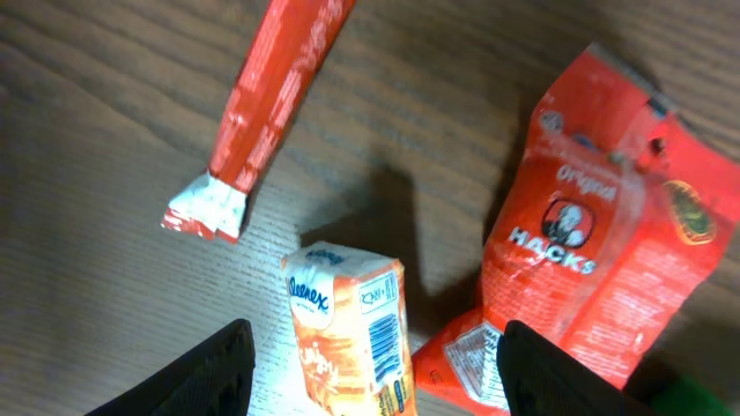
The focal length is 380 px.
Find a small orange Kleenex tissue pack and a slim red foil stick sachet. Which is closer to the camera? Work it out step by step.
Small orange Kleenex tissue pack: at (353, 336), depth ≈ 13.3 cm
Slim red foil stick sachet: at (272, 105), depth ≈ 15.5 cm
Depths: 13.3 < 15.5
Answer: small orange Kleenex tissue pack
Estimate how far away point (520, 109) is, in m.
0.166
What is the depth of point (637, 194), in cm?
13.7
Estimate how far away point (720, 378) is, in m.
0.192
